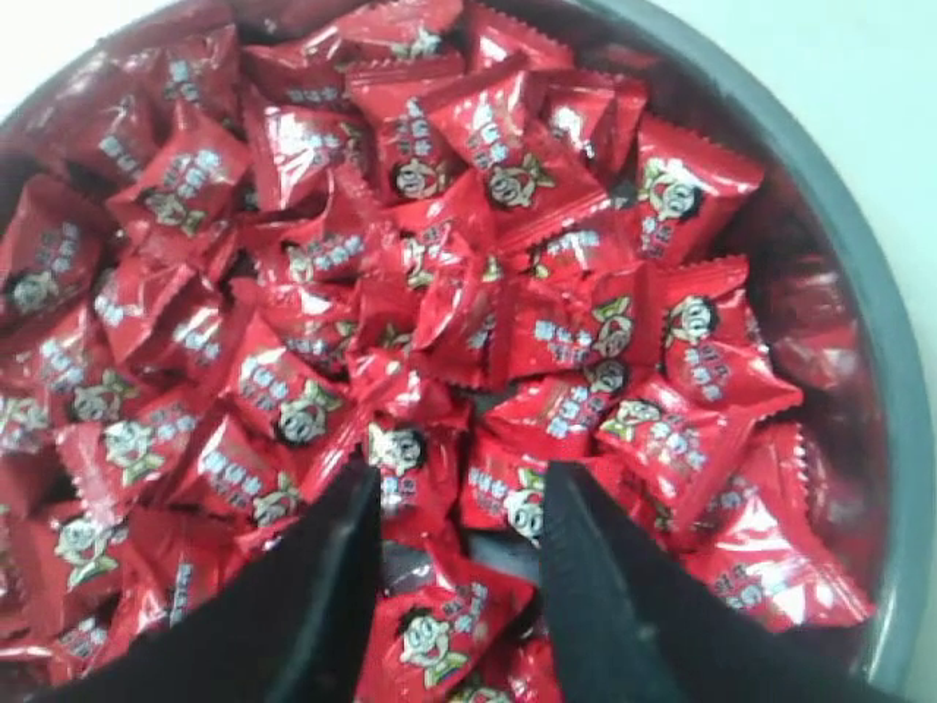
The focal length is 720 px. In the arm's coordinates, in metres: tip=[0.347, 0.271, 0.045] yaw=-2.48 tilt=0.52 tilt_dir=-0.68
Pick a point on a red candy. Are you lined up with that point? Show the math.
Red candy: pixel (718, 362)
Spot straight below the gripper: (485, 490)
Offset right in the picture: about 0.053 m
Offset up in the picture: about 0.030 m
Picture right, in the arm's axes = (cos(yaw), sin(yaw)) = (cos(-2.48), sin(-2.48)) = (-0.789, -0.614)
Picture up, in the arm's axes = (-sin(yaw), cos(yaw)) = (0.614, -0.789)
Move = offset right * picture right + offset up * picture up = 0.053 * (-0.789, -0.614) + 0.030 * (0.614, -0.789) = (-0.023, -0.056) m
New position = tip + move = (0.347, 0.271) + (-0.023, -0.056) = (0.324, 0.215) m
Distance to move = sqrt((-0.023)^2 + (-0.056)^2) = 0.061 m
Lined up (within 0.02 m)? 0.061 >= 0.02, so no
